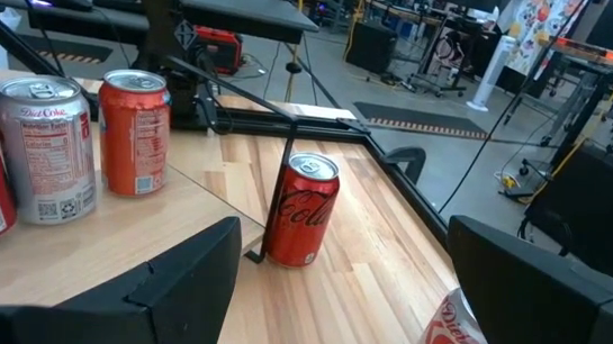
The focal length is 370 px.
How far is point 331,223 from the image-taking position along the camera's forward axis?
50.9 centimetres

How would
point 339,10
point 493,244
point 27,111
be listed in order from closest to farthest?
1. point 493,244
2. point 27,111
3. point 339,10

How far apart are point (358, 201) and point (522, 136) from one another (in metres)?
3.887

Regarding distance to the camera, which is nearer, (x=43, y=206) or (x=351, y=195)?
(x=43, y=206)

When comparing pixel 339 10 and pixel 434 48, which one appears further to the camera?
pixel 339 10

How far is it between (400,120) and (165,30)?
3072mm

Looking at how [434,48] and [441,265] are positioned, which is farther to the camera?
[434,48]

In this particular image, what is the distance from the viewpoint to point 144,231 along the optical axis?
0.353 m

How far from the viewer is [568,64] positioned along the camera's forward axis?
8.908 feet

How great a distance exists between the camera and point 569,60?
8.776 ft

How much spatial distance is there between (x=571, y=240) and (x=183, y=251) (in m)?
2.394

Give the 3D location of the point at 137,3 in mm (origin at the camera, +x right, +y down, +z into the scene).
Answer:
(-465, -464, 1003)

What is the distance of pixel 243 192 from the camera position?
0.523m

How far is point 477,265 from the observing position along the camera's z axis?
9.0 centimetres

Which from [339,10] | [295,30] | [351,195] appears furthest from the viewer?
[339,10]

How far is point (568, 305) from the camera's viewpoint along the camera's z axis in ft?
0.203

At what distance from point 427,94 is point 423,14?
1121 mm

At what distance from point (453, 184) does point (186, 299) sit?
104.16 inches

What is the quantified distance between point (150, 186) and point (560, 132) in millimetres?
4128

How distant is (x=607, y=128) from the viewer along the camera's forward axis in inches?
106.02

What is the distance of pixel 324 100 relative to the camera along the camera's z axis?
11.077ft

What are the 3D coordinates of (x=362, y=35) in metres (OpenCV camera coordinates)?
(0.702, -1.703, 4.498)

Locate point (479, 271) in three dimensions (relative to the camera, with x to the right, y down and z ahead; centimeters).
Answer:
(4.3, 2.5, 8.9)
